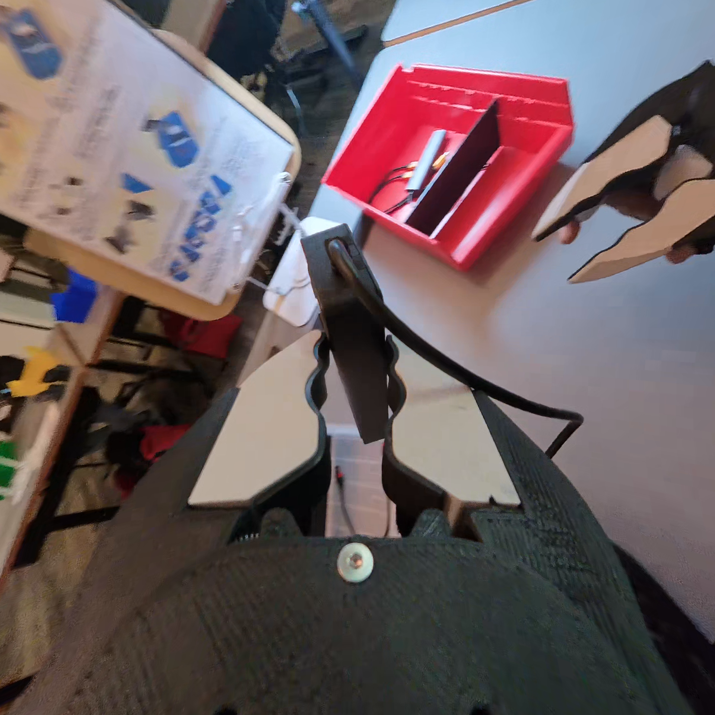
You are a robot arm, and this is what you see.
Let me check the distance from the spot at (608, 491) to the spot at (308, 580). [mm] approx 398 mm
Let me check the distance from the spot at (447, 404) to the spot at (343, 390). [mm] approx 452 mm
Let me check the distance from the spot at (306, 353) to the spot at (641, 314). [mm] approx 402 mm
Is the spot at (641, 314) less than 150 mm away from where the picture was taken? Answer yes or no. No.
